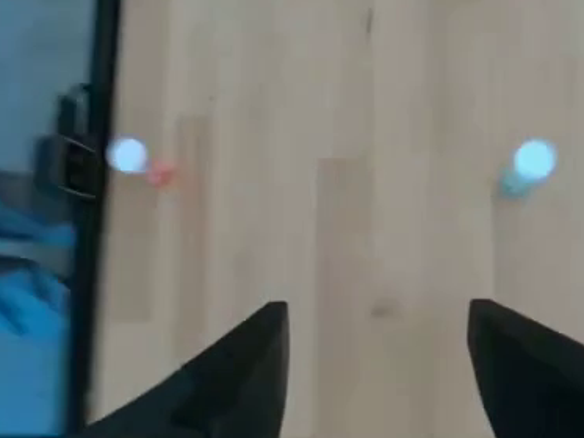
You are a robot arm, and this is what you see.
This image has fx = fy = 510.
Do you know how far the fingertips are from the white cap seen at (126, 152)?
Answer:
33.6 cm
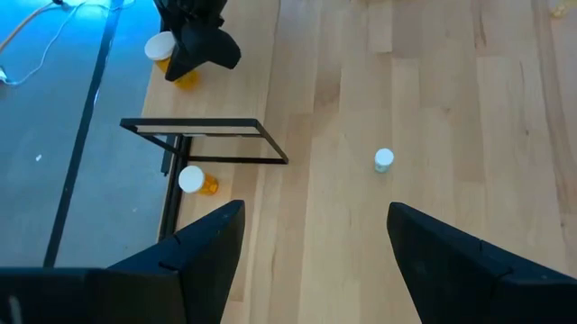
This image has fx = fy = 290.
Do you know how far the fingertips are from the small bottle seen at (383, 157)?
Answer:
35.3 cm
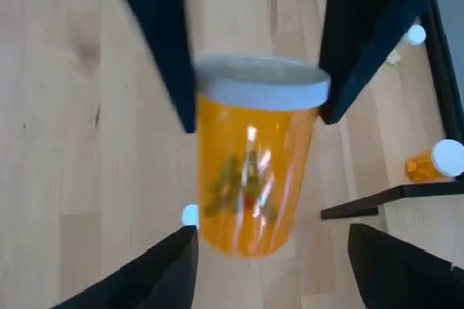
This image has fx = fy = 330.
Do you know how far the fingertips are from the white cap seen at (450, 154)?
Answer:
37.5 cm
